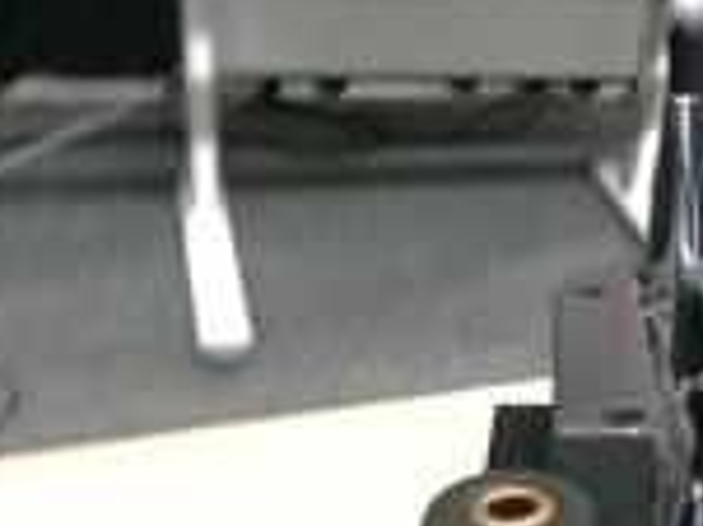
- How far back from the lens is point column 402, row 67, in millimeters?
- Maybe 1644 millimeters.
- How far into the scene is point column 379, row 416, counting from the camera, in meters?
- It's 0.382 meters away.
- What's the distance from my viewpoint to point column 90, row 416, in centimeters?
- Estimated at 132.0 centimeters.
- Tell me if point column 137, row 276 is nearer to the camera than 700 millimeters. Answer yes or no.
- No
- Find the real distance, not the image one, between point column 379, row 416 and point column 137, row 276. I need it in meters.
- I get 1.248 meters.
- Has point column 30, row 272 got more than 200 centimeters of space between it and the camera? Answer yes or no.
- No
